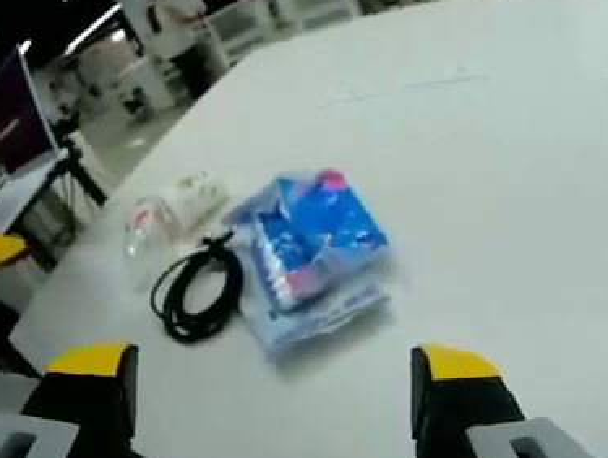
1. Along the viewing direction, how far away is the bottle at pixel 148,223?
42.1 cm
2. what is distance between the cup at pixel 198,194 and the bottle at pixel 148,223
8.1 cm
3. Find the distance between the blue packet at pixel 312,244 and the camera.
28.6 cm
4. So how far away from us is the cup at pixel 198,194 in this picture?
42.2 cm
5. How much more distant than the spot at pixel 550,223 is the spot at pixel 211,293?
10.4 cm
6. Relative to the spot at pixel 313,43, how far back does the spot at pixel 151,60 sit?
241.8 cm
